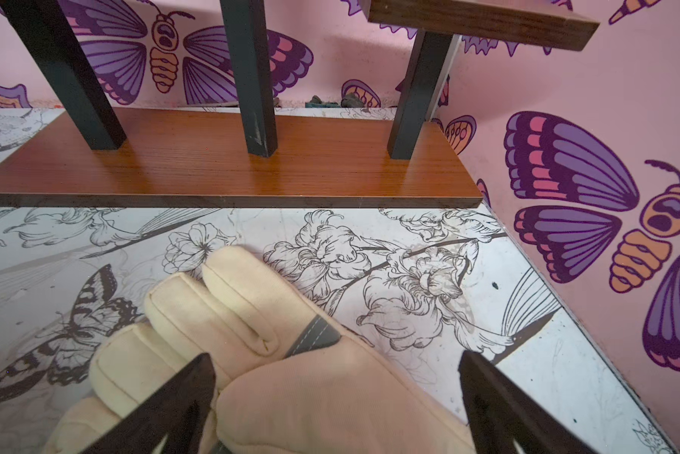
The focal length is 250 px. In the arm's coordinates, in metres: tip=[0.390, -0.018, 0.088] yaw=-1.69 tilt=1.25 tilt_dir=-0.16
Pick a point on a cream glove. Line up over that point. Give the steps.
Cream glove: at (315, 392)
Spot straight below the gripper: (328, 406)
Gap right in the picture ≈ -0.008 m
Gap up in the picture ≈ 0.006 m
Picture right, in the arm's axes = (cos(yaw), sin(yaw)) = (cos(-1.69), sin(-1.69)) = (-0.119, -0.993)
Picture up, in the arm's axes = (-sin(yaw), cos(yaw)) = (0.993, -0.119)
Move = gap right × picture right + gap up × picture up = -0.008 × (-0.119, -0.993) + 0.006 × (0.993, -0.119) = (0.007, 0.007) m
New position = tip + move = (0.390, -0.018) + (0.007, 0.007) = (0.397, -0.011) m
Distance to move = √(0.007² + 0.007²) = 0.010 m
Lined up before the move (within 0.02 m)? 0.010 < 0.02, so yes
